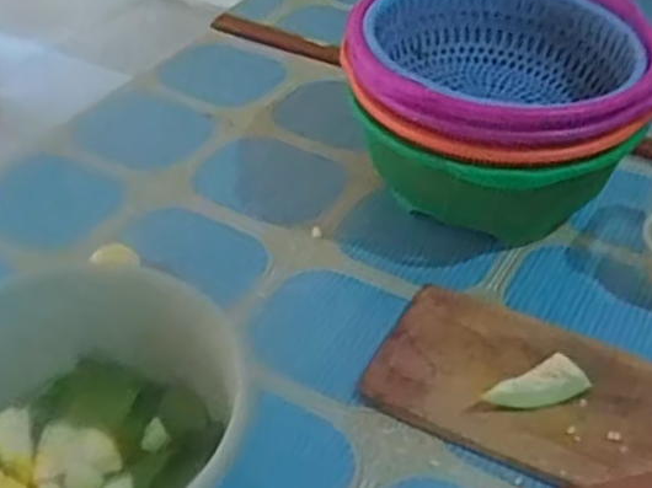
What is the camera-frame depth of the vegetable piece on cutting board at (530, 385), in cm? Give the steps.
Edges: (493, 406), (575, 363)
Physical size across the line of sight: about 7.3 cm
Size in the image = sqrt((575 - 493)^2 + (406 - 363)^2) = 93 px
Focal length: about 870 px
Depth = focal length * physical size / size in the image = 870 * 7.3 / 93 = 68.3 cm
